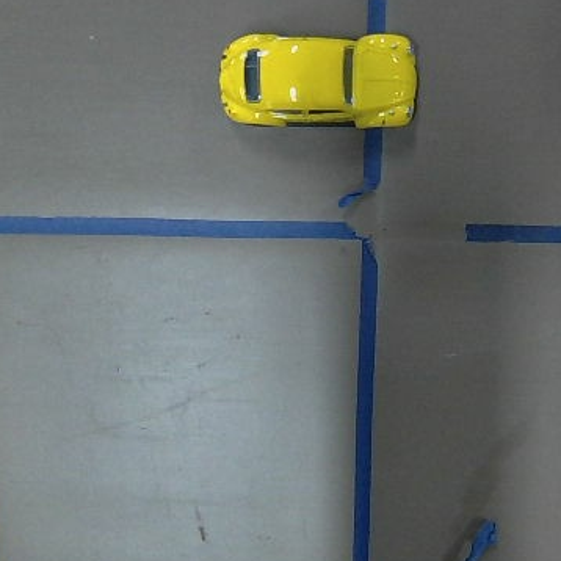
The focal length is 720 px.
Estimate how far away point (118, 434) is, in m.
0.453
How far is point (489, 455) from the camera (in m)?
0.460
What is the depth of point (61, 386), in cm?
44.5
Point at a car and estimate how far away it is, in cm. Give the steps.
Position in the image: (281, 80)
Endpoints: (220, 80), (416, 80)
Apparent size = 416 - 220 = 196 px
True size ≈ 10.6 cm
Depth = focal length × true size / apparent size = 720 × 10.6 / 196 = 38.9 cm
